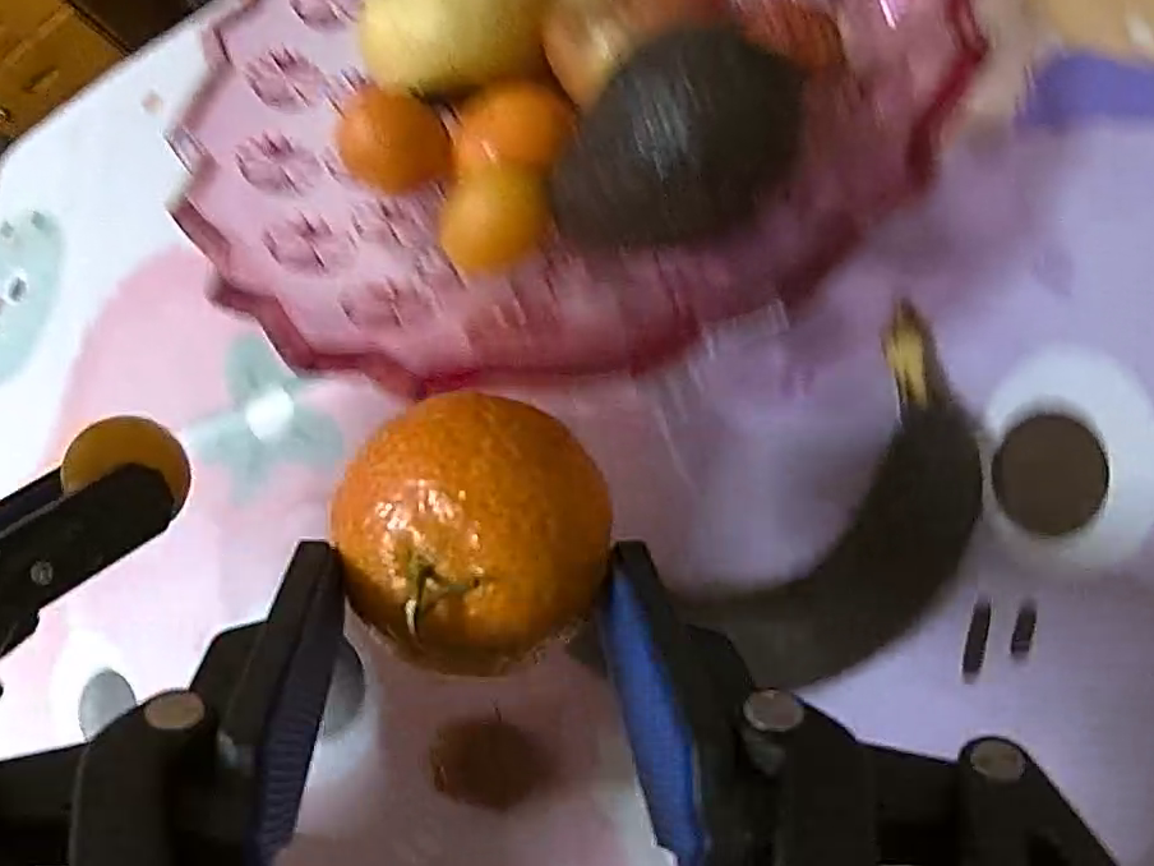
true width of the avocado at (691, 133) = 5 centimetres
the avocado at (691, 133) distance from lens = 18 centimetres
